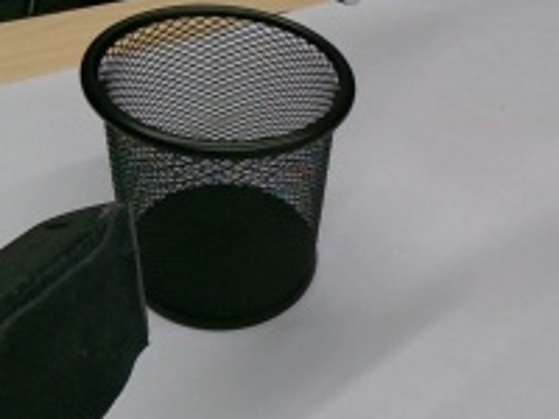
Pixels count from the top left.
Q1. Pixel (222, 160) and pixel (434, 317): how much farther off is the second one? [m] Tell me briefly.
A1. By about 0.074 m.

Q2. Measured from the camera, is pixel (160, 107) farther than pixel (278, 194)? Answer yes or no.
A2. yes

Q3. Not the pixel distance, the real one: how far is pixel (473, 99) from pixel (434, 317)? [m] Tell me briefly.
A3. It's about 0.188 m.

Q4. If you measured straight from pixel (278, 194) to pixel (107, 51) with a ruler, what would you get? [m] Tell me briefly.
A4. Best guess: 0.076 m.

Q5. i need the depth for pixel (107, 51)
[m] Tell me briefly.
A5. Somewhere near 0.223 m.

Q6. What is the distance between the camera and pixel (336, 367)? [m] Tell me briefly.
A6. Estimated at 0.246 m.

